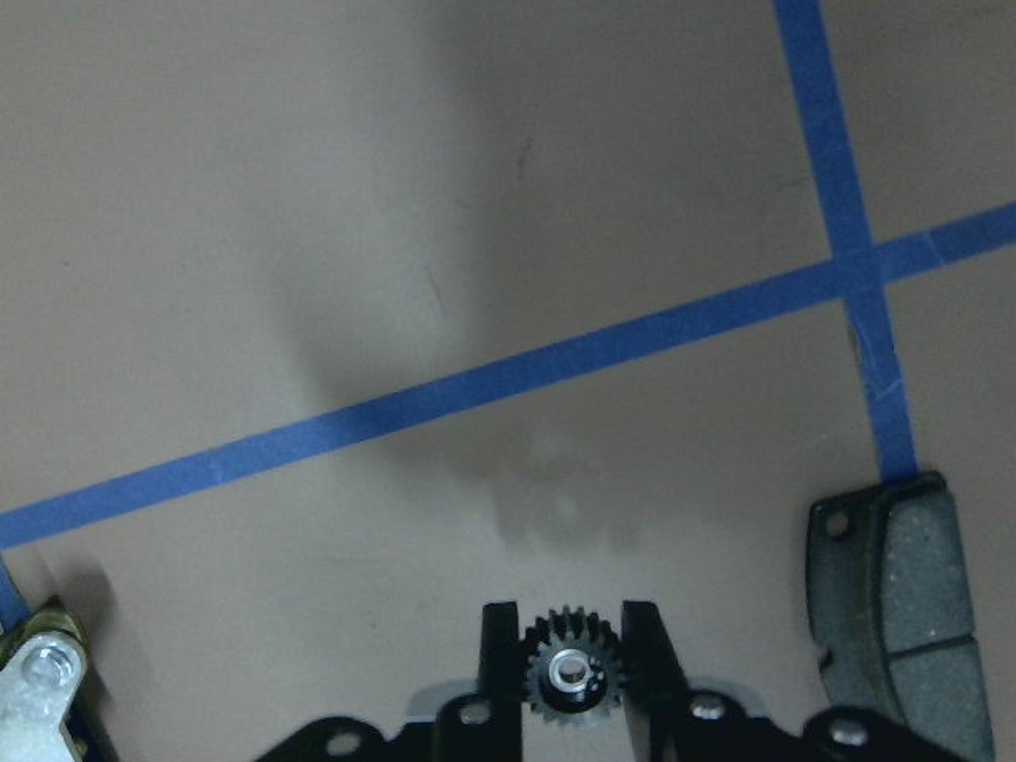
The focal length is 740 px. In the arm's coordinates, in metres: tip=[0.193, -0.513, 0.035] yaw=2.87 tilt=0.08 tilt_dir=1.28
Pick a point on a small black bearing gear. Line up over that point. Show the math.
Small black bearing gear: pixel (569, 680)
Spot straight below the gripper: (569, 647)
Gap right in the image ≈ 0.000 m
Gap up in the image ≈ -0.003 m
Image right, in the arm's axes = (cos(yaw), sin(yaw)) = (cos(2.87), sin(2.87)) = (-0.963, 0.268)
Image up, in the arm's axes = (-sin(yaw), cos(yaw)) = (-0.268, -0.963)
Move = gap right × image right + gap up × image up = 0.000 × (-0.963, 0.268) + (-0.003) × (-0.268, -0.963) = (0.001, 0.003) m
Target = tip + move = (0.193, -0.513) + (0.001, 0.003) = (0.194, -0.510) m
Length of the move = √(0.001² + 0.003²) = 0.003 m
Lined up before the move (within 0.02 m)? 0.003 < 0.02, so yes
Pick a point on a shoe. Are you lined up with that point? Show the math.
Shoe: pixel (42, 686)
Spot straight below the gripper: (569, 647)
Gap right in the image ≈ -0.130 m
Gap up in the image ≈ -0.018 m
Image right, in the arm's axes = (cos(yaw), sin(yaw)) = (cos(2.87), sin(2.87)) = (-0.963, 0.268)
Image up, in the arm's axes = (-sin(yaw), cos(yaw)) = (-0.268, -0.963)
Move = gap right × image right + gap up × image up = -0.130 × (-0.963, 0.268) + (-0.018) × (-0.268, -0.963) = (0.130, -0.018) m
Target = tip + move = (0.193, -0.513) + (0.130, -0.018) = (0.323, -0.531) m
Length of the move = √(0.130² + (-0.018)²) = 0.131 m
Lined up (within 0.02 m)? 0.131 ≥ 0.02, so no
